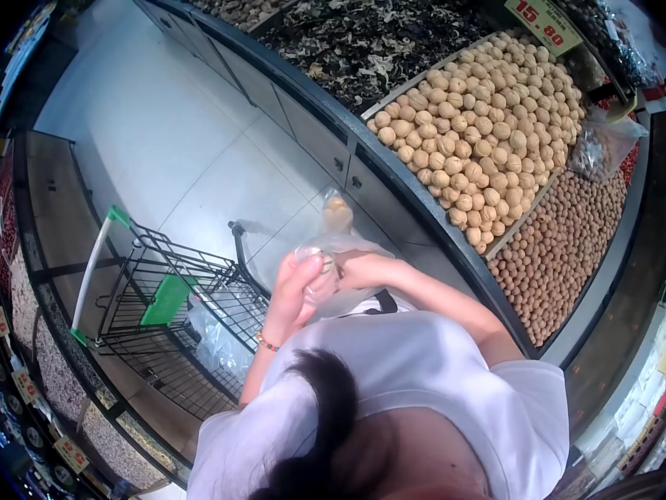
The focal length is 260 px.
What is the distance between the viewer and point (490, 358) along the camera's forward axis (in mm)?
327

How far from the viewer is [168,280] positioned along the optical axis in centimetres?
68.7

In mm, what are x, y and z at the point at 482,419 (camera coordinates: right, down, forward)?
(126, 141, 153)

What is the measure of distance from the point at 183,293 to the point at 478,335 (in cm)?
88.6

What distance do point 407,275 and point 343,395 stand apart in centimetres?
26.5

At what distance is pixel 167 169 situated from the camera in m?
1.24

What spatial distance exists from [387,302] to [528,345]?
0.48 m

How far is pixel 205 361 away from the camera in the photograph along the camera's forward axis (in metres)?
0.83

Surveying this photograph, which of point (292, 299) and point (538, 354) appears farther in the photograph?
point (538, 354)

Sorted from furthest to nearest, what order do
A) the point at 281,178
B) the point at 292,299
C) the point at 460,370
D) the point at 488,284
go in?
the point at 281,178
the point at 488,284
the point at 292,299
the point at 460,370

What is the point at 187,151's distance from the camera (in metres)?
1.25

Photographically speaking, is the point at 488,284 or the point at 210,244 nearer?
the point at 488,284

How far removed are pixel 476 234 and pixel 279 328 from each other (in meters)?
0.43

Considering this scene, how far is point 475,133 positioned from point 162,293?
3.122ft

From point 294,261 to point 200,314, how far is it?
79.3 cm

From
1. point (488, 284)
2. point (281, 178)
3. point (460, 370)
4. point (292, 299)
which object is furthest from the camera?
point (281, 178)

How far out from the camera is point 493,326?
0.32m

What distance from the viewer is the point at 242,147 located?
129.2 centimetres

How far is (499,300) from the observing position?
1.660 ft

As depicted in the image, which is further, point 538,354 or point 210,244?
point 210,244

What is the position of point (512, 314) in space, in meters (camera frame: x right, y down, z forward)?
(0.443, 0.156, 0.505)

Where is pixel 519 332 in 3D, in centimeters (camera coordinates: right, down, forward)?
(48.2, 20.9, 50.7)

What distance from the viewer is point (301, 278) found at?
253 millimetres
